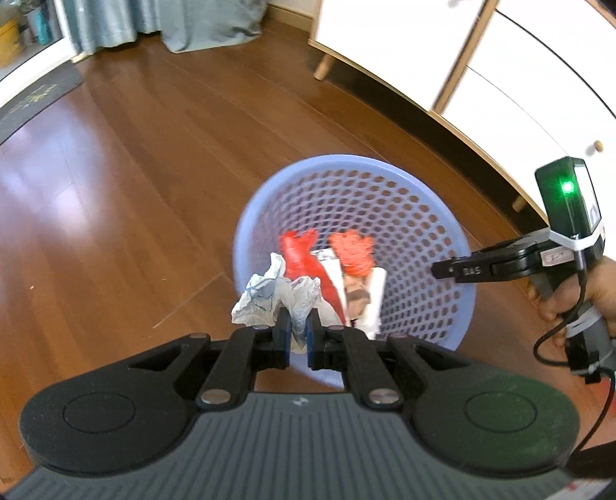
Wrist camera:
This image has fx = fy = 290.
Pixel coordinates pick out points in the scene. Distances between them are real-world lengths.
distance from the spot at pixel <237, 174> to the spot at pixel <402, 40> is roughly 46.5 cm
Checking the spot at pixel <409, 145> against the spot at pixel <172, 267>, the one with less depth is the spot at pixel <172, 267>.
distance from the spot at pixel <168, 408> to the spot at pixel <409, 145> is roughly 72.8 cm
